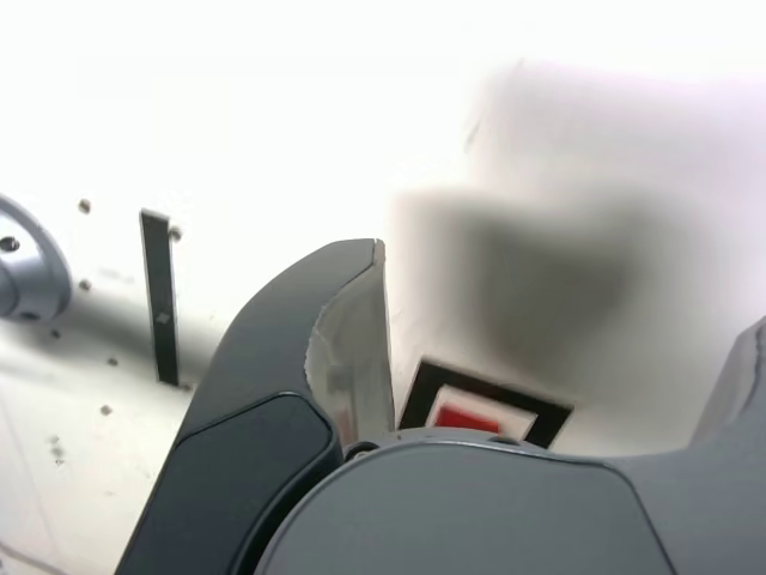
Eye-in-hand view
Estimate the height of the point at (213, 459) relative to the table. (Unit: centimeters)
Its height is 18.8 cm.

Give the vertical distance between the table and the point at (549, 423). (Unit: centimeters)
It's 0.0 cm up.

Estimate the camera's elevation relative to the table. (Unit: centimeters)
It's 22.5 cm up.

